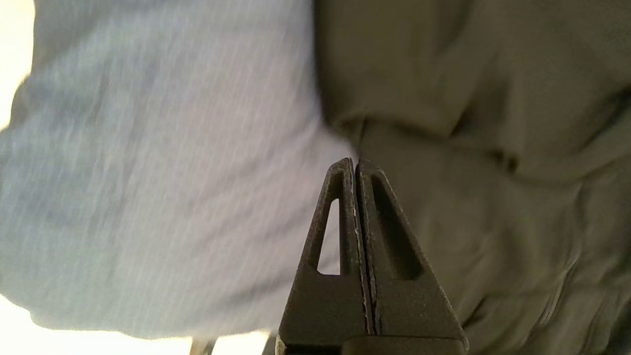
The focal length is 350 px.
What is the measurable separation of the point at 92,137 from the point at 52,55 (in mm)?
50

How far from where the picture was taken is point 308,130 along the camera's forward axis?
242mm

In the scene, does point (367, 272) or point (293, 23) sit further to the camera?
point (293, 23)

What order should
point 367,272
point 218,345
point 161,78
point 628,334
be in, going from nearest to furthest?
point 367,272, point 161,78, point 218,345, point 628,334

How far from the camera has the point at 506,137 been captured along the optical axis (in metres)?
0.262

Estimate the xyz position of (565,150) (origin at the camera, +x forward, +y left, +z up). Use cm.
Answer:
(34.0, -24.9, 2.7)

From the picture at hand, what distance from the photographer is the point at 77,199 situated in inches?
8.34

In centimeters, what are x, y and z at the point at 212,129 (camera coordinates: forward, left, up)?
(22.0, 6.4, 3.0)

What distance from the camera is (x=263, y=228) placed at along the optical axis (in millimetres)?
247

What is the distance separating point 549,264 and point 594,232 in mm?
76

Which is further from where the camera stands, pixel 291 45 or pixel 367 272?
pixel 291 45

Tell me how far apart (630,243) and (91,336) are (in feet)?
1.759

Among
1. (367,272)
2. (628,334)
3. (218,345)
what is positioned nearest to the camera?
(367,272)

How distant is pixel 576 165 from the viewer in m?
0.348

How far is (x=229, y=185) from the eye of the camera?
0.757 ft

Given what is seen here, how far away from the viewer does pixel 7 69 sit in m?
0.217

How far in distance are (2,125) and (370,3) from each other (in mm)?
243

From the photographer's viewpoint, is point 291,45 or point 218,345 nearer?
point 291,45

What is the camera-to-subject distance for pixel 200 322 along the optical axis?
262 mm

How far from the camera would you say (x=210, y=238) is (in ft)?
0.774

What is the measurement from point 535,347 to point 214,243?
0.406 metres

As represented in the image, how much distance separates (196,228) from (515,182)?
27.4cm

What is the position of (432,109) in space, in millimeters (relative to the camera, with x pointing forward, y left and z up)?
(269, -91, 53)
